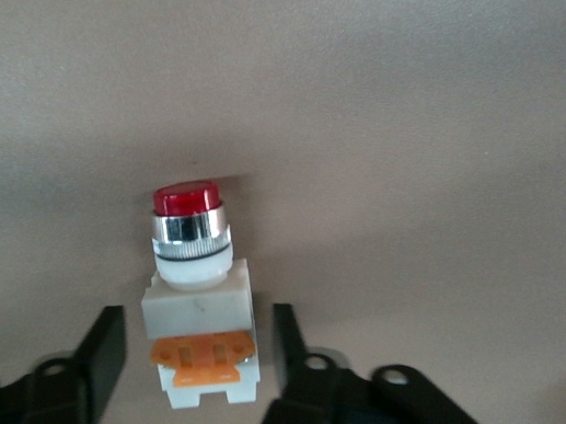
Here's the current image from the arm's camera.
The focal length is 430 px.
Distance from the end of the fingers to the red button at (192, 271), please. 31 mm
